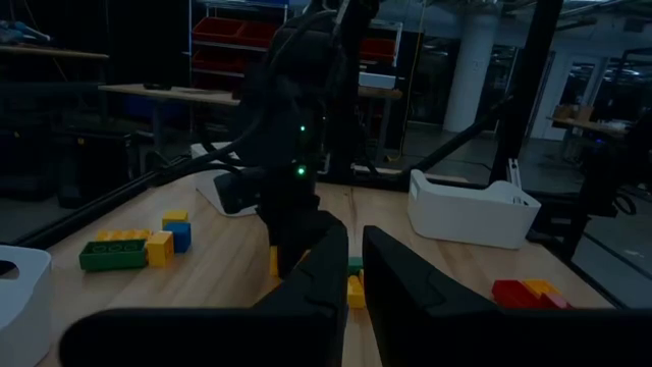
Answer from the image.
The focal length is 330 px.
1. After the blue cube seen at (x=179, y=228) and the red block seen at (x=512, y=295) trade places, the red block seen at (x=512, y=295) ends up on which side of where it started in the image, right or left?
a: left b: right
a
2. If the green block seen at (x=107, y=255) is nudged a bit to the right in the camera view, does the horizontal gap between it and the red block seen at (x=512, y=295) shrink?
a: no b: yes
b
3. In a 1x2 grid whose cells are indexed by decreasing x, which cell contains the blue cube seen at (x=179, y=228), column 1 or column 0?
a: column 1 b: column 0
a
